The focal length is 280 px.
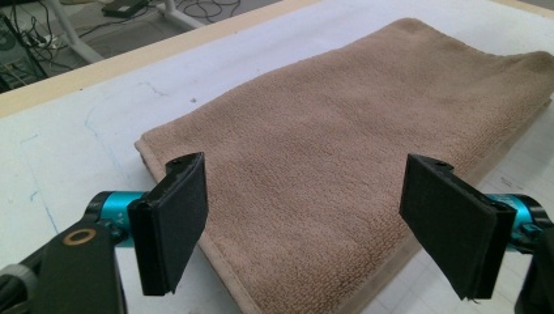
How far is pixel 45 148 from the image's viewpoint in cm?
24.0

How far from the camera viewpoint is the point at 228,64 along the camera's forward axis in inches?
13.01

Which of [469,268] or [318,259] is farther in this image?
[318,259]

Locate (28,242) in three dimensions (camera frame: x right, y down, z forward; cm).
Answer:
(-16.4, 5.6, 18.5)

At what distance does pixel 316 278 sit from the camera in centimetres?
14.2

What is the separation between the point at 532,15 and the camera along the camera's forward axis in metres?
0.44

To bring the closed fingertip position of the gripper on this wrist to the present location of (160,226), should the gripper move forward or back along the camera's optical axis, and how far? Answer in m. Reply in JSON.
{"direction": "back", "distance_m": 0.045}

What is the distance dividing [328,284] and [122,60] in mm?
358

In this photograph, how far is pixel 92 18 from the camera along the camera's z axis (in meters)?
1.82

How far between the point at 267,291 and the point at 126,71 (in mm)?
306

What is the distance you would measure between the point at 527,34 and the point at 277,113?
0.41 m

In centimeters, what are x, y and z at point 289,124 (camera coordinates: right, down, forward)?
(1.0, -2.5, 22.3)

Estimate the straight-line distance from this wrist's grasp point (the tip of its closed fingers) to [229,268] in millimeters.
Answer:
70

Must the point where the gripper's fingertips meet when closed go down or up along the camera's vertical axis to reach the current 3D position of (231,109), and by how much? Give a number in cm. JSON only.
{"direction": "up", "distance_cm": 4.6}

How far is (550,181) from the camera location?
226mm

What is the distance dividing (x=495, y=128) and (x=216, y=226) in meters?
0.21

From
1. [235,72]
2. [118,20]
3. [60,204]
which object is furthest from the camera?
[118,20]

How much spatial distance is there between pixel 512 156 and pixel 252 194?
0.23 meters

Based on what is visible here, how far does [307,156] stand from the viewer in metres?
0.21

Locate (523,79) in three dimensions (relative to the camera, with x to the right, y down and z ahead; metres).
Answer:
(0.216, -0.068, 0.247)

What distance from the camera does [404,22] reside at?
0.34m

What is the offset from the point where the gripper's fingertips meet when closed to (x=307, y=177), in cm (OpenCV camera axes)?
(1.1, 0.6, 8.1)

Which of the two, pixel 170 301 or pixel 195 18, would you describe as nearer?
pixel 170 301

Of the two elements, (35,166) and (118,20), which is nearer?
(35,166)

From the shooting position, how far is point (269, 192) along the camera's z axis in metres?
0.18

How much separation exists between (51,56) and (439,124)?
1905 millimetres

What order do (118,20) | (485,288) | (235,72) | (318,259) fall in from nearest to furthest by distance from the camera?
(485,288), (318,259), (235,72), (118,20)
